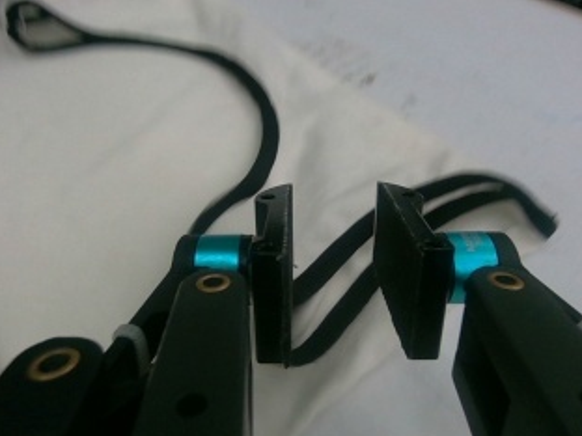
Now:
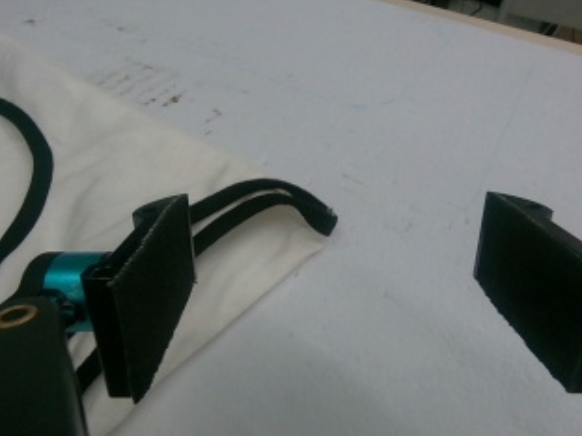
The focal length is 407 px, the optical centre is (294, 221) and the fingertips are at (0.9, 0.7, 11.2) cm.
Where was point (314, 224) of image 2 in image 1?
[537, 224]
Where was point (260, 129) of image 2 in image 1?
[456, 122]
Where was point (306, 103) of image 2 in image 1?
[497, 105]
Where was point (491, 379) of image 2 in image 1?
out of view
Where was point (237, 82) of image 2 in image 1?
[427, 72]
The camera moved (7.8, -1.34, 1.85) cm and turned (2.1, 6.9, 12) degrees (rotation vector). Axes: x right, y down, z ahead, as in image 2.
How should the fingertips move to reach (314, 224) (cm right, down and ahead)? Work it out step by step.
Match in image 1: (537, 224)
Lens distortion: small
With the camera's turn undone = (537, 224) rotated by (-2.1, -6.9, -12) degrees = (472, 196)
Parallax in x = 472 - 314 = 158 px
Pixels from centre = 472 - 294 = 178 px
Depth = (focal length · move right - pixels from centre · move ahead) / parallax = (407 · 7.8 - 178 · 1.85) / 158 = (3174.6 - 329.3) / 158 = 2845.3 / 158 = 18.0 cm
Right of the camera = (x - centre x) · depth / focal length = (314 - 294) · 18.0 / 407 = 0.9 cm
Down from the camera = (y - centre y) · depth / focal length = (224 - 221) · 18.0 / 407 = 0.1 cm
From the fingertips = (right, down, depth) - fingertips = (0.9, 0.1, 18.0) - (0.9, 0.7, 11.2) = (0.0, -0.6, 6.8) cm
Between the fingers? no
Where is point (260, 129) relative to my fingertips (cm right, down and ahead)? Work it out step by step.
Match in image 1: (456, 122)
Lens distortion: small
With the camera's turn undone = (456, 122) rotated by (-2.1, -6.9, -12) degrees = (380, 116)
Parallax in x = 380 - 260 = 120 px
Pixels from centre = 380 - 294 = 86 px
Depth = (focal length · move right - pixels from centre · move ahead) / parallax = (407 · 7.8 - 86 · 1.85) / 120 = (3174.6 - 159.1) / 120 = 3015.5 / 120 = 25.1 cm
Right of the camera = (x - centre x) · depth / focal length = (260 - 294) · 25.1 / 407 = -2.1 cm
Down from the camera = (y - centre y) · depth / focal length = (129 - 221) · 25.1 / 407 = -5.7 cm
From the fingertips = (right, down, depth) - fingertips = (-2.1, -5.7, 25.1) - (0.9, 0.7, 11.2) = (-3.0, -6.4, 13.9) cm
Between the fingers? no
